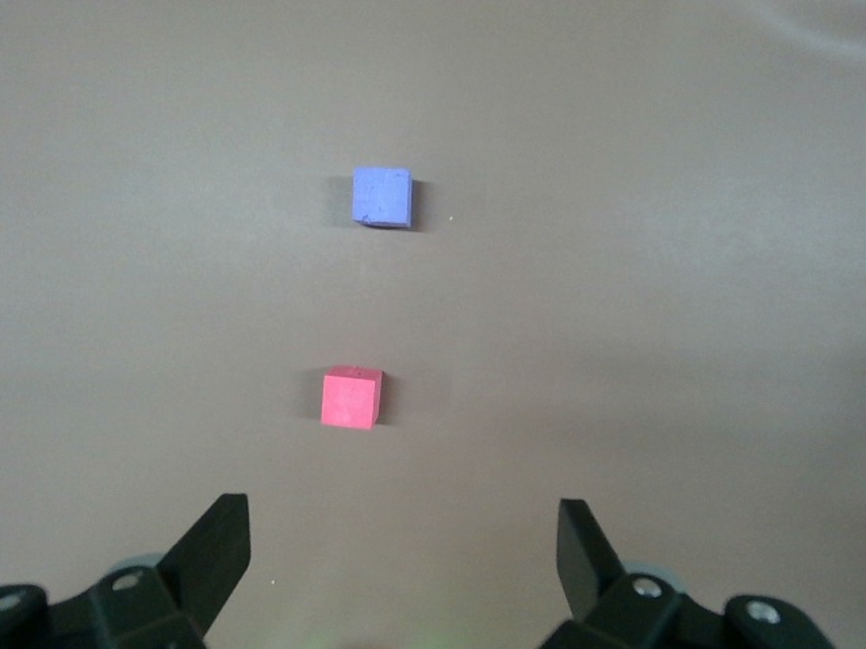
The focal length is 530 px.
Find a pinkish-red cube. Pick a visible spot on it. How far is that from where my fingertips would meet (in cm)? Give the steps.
Where the fingertips would meet: at (404, 528), depth ~ 16.4 cm
Pinkish-red cube: at (353, 388), depth ~ 60.2 cm
Forward = object depth - fingertip depth = 60.2 - 16.4 = 43.8 cm
Right of the fingertips ~ -8.5 cm
Down from the fingertips ~ 0.5 cm
Total distance = sqrt(forward**2 + right**2 + down**2) = sqrt(43.8**2 + (-8.5)**2 + 0.5**2) = 44.6 cm
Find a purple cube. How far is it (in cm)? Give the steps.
Pixel: (383, 189)
Opposite edges: (353, 196), (411, 198)
Size in pixels = sqrt((411 - 353)**2 + (198 - 196)**2) = 58 px
Actual size ~ 6.4 cm
Distance from the camera = focal length * actual size / size in pixels = 530 * 6.4 / 58 = 58.5 cm
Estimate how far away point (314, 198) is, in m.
0.636
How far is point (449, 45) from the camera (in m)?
0.612
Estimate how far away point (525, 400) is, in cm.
65.9
